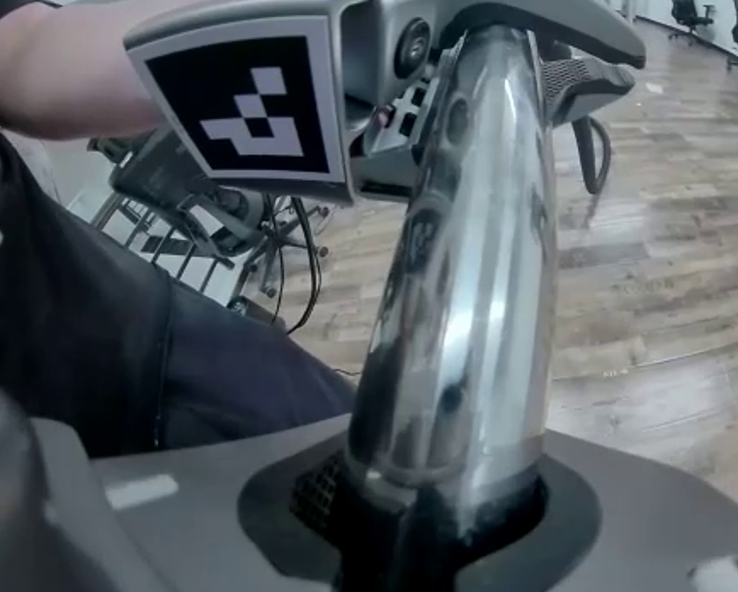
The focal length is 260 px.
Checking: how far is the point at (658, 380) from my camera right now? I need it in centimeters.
44.8 centimeters.

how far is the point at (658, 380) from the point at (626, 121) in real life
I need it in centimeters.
159.8 centimeters.

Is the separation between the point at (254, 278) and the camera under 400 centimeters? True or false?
True.

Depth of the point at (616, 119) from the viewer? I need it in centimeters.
94.1 centimeters.

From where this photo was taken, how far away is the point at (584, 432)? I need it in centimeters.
52.0 centimeters.

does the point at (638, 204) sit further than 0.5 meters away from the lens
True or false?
True.

